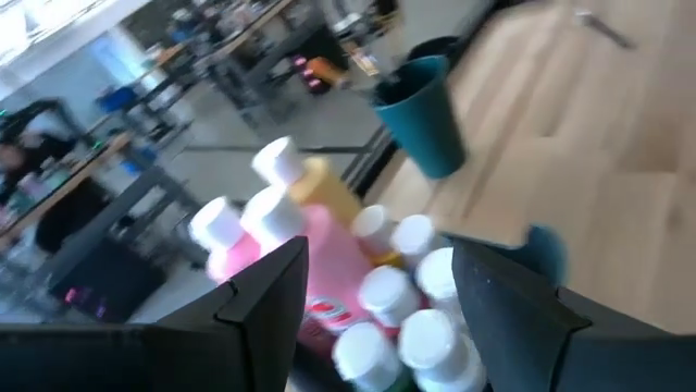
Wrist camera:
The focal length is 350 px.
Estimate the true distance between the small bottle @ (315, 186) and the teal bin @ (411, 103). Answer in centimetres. ~14.1 centimetres
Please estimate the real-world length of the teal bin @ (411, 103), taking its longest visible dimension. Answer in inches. ~4.7 inches
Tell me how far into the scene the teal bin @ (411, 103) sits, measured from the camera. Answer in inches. ~12.4 inches
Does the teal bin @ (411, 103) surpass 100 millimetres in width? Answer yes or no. No
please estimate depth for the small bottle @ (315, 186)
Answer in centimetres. ~22.7 centimetres
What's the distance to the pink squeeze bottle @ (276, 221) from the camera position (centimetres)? ~17.7 centimetres
